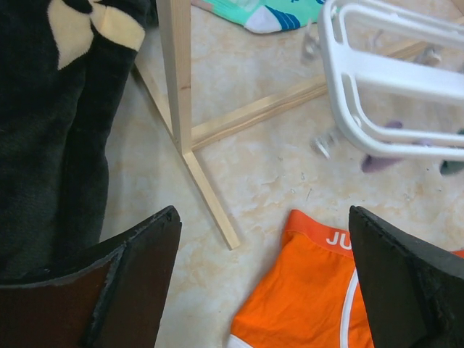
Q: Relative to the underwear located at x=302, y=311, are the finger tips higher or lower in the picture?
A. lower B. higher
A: B
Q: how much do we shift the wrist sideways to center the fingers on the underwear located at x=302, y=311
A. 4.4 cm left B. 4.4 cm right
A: B
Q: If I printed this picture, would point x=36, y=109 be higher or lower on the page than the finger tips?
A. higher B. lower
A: A
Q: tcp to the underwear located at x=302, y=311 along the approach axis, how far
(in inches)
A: 1.1 in.
